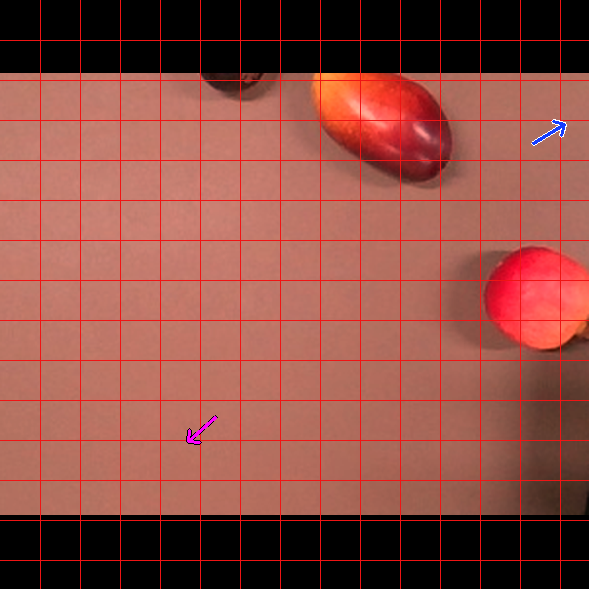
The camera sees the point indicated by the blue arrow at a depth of 61.6 centimetres.
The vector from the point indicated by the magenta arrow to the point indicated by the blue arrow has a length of 39.8 centimetres.
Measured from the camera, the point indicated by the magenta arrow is 63.6 centimetres away.
